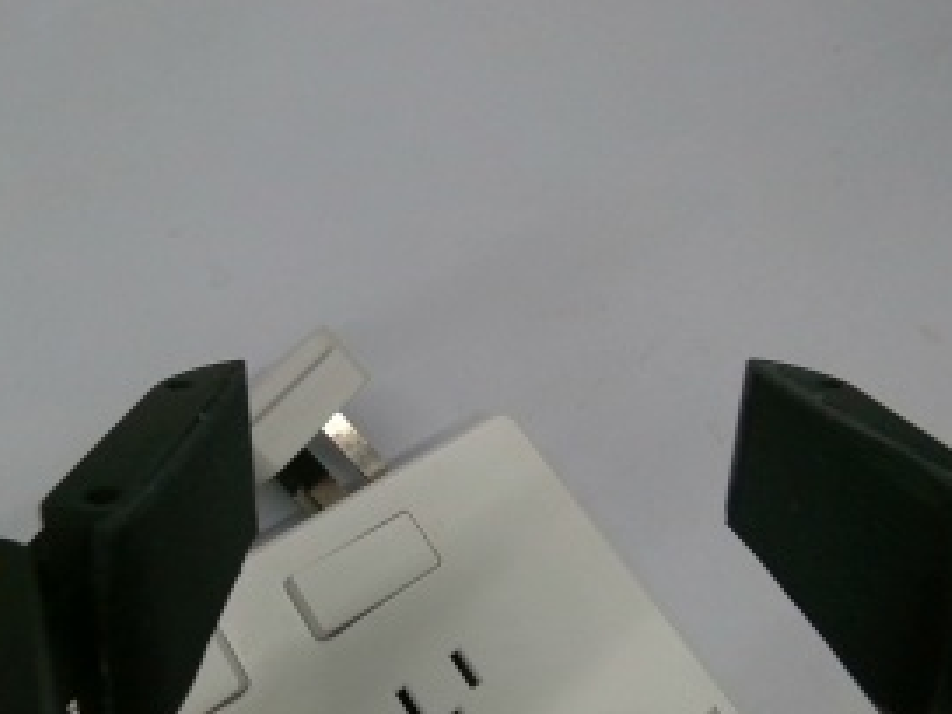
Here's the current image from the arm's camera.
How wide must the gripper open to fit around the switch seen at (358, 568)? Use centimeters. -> 1.3 cm
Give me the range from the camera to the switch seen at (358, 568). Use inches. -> 6.0 in
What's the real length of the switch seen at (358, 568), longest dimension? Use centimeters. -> 2.9 cm
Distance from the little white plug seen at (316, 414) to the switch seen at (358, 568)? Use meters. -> 0.033 m
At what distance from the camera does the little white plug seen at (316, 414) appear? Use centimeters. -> 16.1 cm
